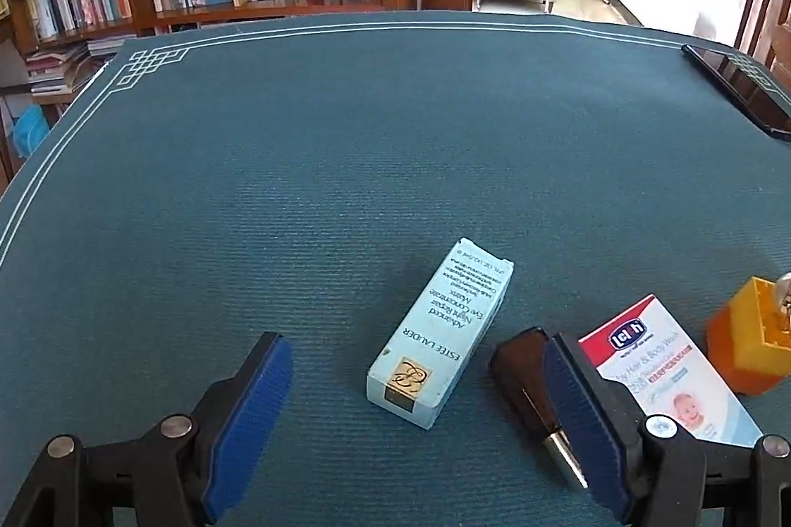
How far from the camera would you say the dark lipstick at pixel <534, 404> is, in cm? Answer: approximately 13cm
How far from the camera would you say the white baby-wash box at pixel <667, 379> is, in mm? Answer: approximately 123mm
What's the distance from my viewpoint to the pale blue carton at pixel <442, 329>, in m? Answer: approximately 0.14m
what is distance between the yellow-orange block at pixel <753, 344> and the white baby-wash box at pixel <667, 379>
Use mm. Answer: approximately 39mm
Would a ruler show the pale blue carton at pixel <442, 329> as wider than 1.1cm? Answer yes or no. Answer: yes
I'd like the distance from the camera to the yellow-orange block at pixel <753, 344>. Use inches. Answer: approximately 5in
